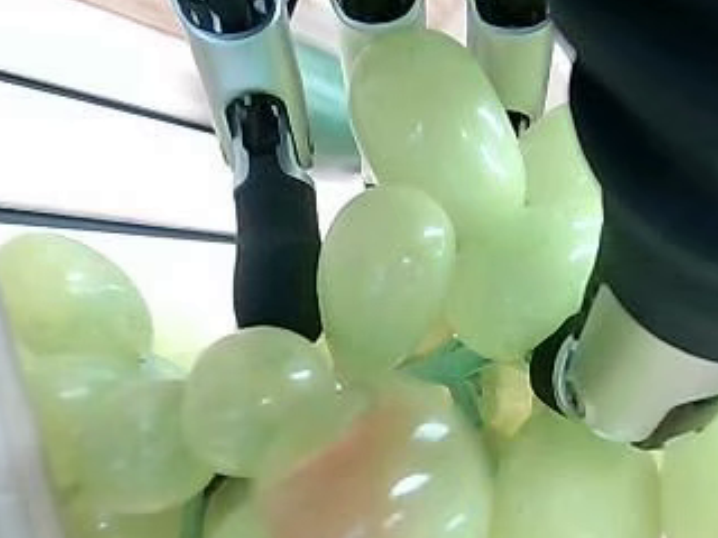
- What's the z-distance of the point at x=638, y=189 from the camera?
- 6.0 centimeters
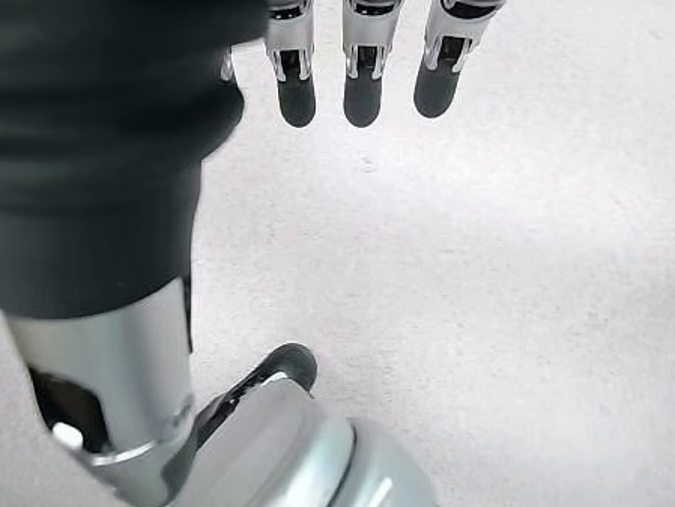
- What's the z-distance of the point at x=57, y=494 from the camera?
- 54.6 centimeters
